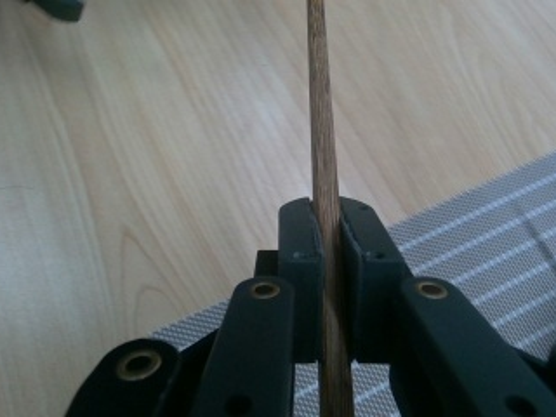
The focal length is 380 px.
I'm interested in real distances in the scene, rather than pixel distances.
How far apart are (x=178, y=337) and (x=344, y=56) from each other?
18.2 centimetres

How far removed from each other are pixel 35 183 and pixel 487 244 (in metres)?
0.231

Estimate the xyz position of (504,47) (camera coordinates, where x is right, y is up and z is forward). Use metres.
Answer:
(0.145, 0.103, 0.235)

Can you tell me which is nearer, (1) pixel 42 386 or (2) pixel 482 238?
(1) pixel 42 386

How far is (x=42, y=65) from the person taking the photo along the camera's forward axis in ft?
0.715

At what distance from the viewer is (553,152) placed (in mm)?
210

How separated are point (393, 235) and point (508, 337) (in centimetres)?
7.1

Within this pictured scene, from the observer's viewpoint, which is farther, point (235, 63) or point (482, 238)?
point (235, 63)

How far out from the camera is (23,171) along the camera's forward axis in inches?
7.67

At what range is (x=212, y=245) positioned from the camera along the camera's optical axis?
7.28 inches

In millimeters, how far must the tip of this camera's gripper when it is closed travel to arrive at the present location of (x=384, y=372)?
94

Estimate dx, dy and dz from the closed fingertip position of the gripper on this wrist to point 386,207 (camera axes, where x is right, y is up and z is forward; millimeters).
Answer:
(44, 7, 83)

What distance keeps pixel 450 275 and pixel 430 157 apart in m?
0.065

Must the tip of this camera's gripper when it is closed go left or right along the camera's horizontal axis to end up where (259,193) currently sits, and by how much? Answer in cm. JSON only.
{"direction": "left", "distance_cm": 2.2}

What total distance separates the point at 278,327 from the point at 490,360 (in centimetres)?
3.1

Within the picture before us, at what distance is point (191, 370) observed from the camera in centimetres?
6.1

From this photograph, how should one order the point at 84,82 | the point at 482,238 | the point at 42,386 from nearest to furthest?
1. the point at 42,386
2. the point at 482,238
3. the point at 84,82

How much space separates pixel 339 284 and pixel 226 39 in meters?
0.191

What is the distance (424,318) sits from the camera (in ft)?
0.201

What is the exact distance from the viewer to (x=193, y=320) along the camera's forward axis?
0.566 feet

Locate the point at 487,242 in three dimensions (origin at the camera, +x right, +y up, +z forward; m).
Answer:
(0.107, -0.017, 0.190)

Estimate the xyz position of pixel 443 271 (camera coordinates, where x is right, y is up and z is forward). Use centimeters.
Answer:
(8.2, -3.1, 18.4)

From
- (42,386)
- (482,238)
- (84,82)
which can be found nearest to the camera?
(42,386)

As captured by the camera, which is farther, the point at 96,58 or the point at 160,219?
the point at 96,58

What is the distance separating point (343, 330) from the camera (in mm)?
81

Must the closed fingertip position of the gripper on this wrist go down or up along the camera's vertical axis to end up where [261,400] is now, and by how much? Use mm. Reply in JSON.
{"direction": "down", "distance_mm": 18}

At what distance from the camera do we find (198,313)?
17.4cm
